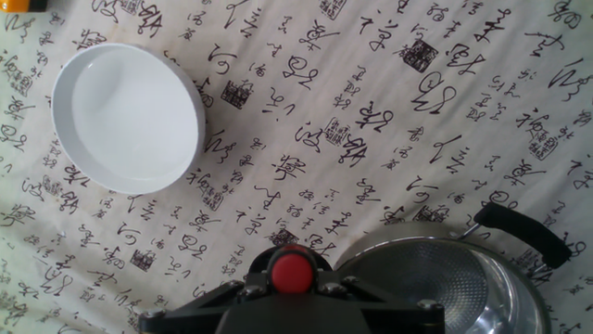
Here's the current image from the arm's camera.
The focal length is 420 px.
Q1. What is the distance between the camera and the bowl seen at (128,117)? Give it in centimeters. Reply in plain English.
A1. The bowl seen at (128,117) is at a depth of 55.0 centimetres.

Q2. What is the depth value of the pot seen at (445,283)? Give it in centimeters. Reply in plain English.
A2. Looking through the camera, the pot seen at (445,283) is about 59.2 centimetres away.

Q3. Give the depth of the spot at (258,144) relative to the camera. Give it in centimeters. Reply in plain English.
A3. Looking through the camera, the spot at (258,144) is about 56.4 centimetres away.

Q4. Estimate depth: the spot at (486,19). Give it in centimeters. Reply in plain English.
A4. The spot at (486,19) is at a depth of 47.5 centimetres.

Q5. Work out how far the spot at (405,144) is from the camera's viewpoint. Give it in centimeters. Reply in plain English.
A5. The estimated depth of the spot at (405,144) from the camera is 53.3 centimetres.

